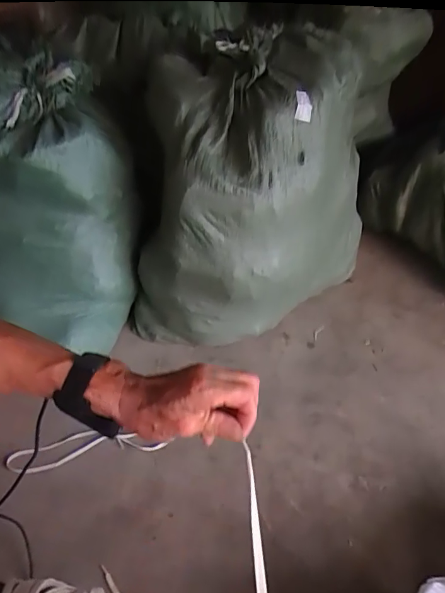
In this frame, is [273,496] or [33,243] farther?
[33,243]

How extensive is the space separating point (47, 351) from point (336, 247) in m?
0.896

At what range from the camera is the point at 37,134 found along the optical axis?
96.9 centimetres

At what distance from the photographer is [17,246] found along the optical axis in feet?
3.501

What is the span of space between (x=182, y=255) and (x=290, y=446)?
0.535 metres

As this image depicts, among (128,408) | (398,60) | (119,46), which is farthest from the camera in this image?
(398,60)

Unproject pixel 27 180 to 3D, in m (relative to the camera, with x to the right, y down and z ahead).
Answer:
(-0.458, -0.273, 1.018)

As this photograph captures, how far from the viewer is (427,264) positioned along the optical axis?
1.533m

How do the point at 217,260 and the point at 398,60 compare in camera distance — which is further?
the point at 398,60

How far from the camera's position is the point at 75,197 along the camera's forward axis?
39.38 inches

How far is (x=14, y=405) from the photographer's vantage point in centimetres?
102.1

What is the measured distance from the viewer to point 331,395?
44.26 inches

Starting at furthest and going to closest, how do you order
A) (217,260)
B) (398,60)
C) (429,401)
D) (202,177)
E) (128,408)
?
(398,60)
(429,401)
(217,260)
(202,177)
(128,408)

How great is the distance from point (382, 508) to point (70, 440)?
0.707 m

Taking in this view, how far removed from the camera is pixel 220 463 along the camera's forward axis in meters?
0.944

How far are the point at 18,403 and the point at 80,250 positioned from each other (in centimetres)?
39.1

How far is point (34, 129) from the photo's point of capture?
39.53 inches

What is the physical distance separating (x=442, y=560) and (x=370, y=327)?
62.8 cm

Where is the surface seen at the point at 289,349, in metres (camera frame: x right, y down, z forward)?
(0.200, 0.159, 1.292)

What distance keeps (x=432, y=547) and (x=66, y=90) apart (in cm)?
130.8

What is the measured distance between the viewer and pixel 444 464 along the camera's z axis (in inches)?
39.37

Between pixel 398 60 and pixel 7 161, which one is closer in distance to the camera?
pixel 7 161

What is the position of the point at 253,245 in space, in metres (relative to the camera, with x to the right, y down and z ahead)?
(0.073, -0.120, 1.013)
